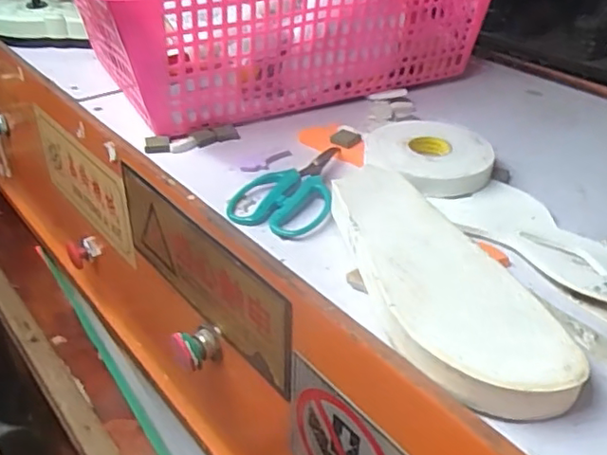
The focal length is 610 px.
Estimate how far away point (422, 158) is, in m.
0.581
